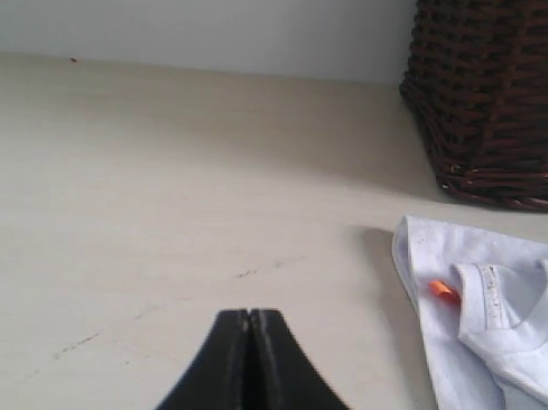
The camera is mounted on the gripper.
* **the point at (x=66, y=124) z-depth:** 0.537m
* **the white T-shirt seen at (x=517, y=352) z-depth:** 0.346m
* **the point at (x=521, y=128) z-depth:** 0.434m
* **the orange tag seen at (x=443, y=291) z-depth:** 0.367m
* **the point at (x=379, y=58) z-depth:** 0.653m
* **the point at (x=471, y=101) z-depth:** 0.440m
